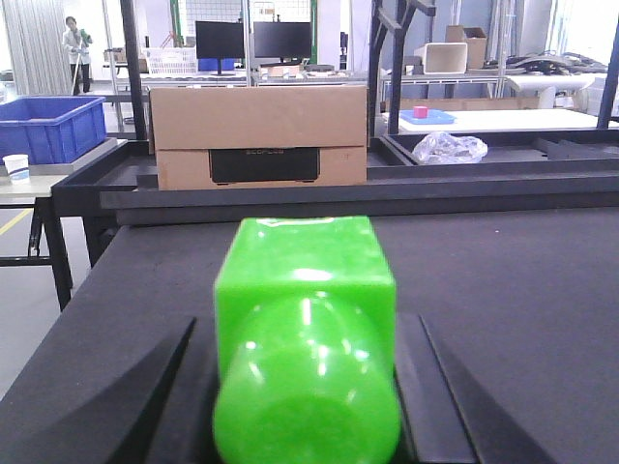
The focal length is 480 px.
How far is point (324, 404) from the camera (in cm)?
7.3
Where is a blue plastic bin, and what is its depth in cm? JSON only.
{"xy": [54, 130], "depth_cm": 143.6}
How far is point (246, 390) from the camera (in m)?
0.07
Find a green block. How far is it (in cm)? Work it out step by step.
Position in the image: (306, 285)
Endpoints: (219, 340), (394, 340)
Size in pixels = 394 - 219 = 175 px
True size ≈ 3.2 cm
Distance = focal length × true size / size in pixels = 480 × 3.2 / 175 = 8.8 cm
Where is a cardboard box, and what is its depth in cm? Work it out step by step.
Position in the image: (237, 137)
Endpoints: (154, 139), (365, 136)
Size in pixels = √((365 - 154)² + (139 - 136)²) = 211 px
True size ≈ 43.3 cm
Distance = focal length × true size / size in pixels = 480 × 43.3 / 211 = 98.5 cm
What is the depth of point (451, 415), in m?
0.08
